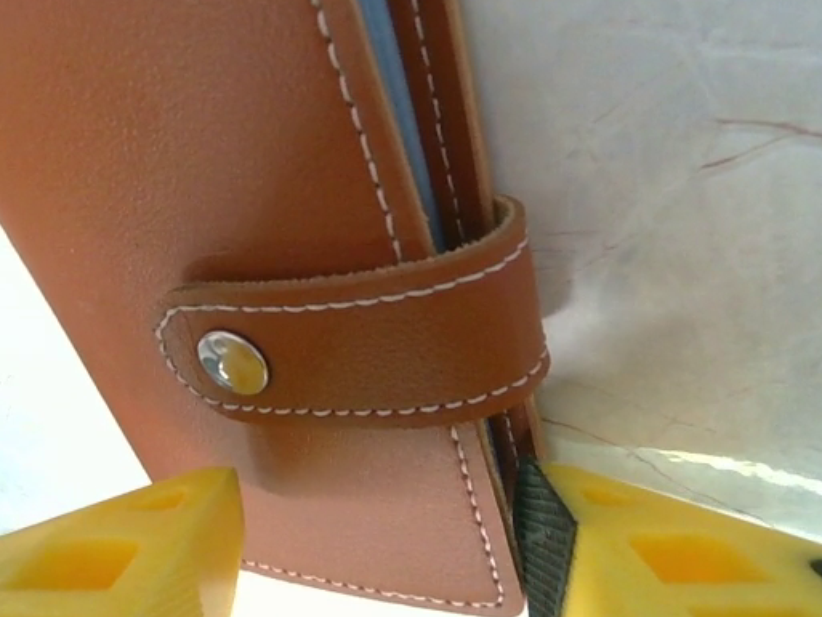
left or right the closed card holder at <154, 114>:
Left
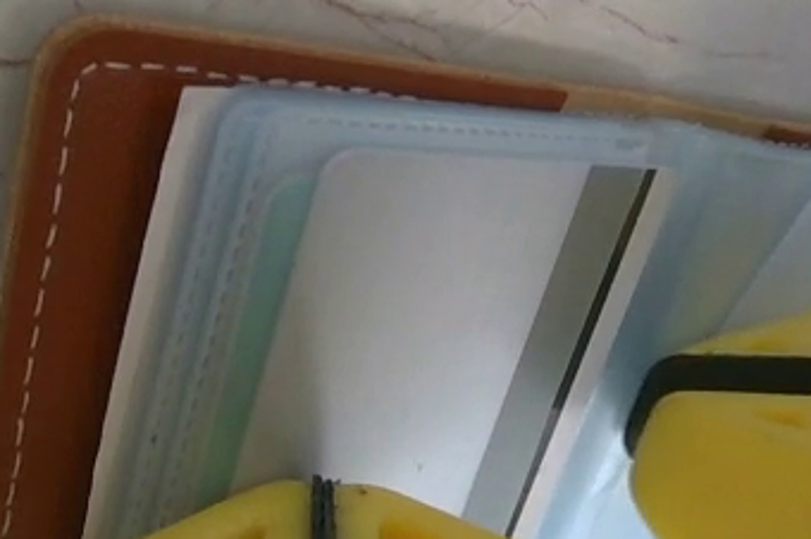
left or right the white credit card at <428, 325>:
Right
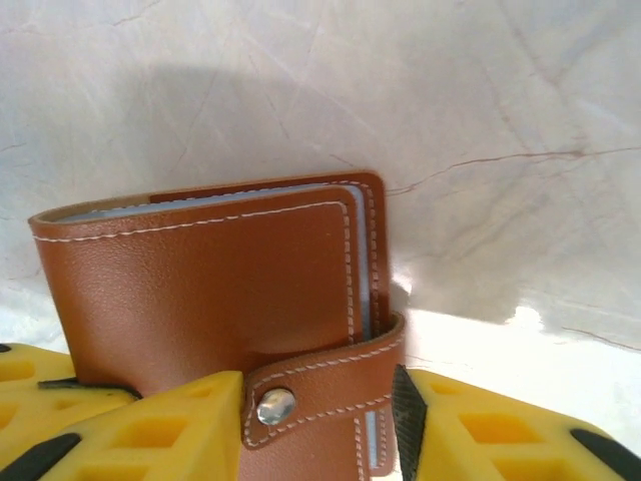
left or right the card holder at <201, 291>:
Left
